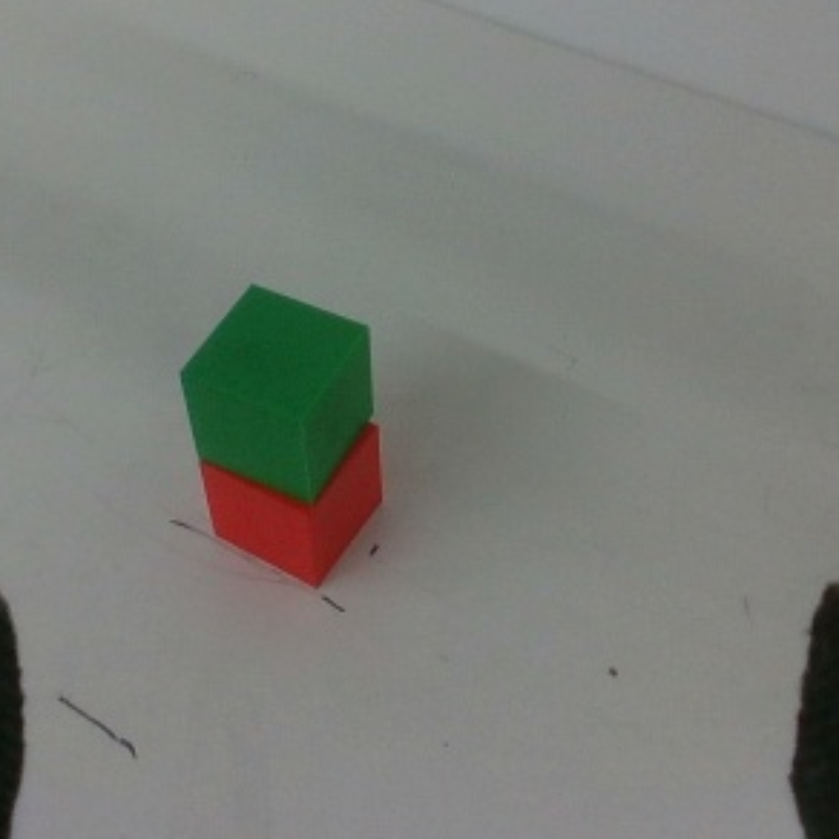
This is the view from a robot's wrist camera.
Need depth of the green square near (277,374) from the camera.
0.455 m

Width of the green square near (277,374) please.
0.068 m

